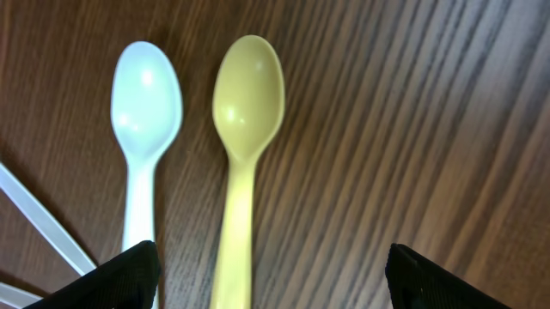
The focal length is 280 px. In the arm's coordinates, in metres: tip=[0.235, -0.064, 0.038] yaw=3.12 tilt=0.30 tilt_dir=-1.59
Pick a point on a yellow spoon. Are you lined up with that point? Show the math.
Yellow spoon: pixel (249, 91)
Spot straight below the gripper: (272, 208)
Error right in the picture ≈ -0.011 m
Error up in the picture ≈ 0.059 m
Picture right, in the arm's axes = (cos(yaw), sin(yaw)) = (cos(3.12), sin(3.12)) = (-1.000, 0.022)
Picture up, in the arm's axes = (-sin(yaw), cos(yaw)) = (-0.022, -1.000)
Move = error right × picture right + error up × picture up = -0.011 × (-1.000, 0.022) + 0.059 × (-0.022, -1.000) = (0.010, -0.059) m
New position = tip + move = (0.235, -0.064) + (0.010, -0.059) = (0.245, -0.123) m
Distance to move = √(0.010² + (-0.059)²) = 0.060 m
Lined up (within 0.02 m)? 0.060 ≥ 0.02, so no
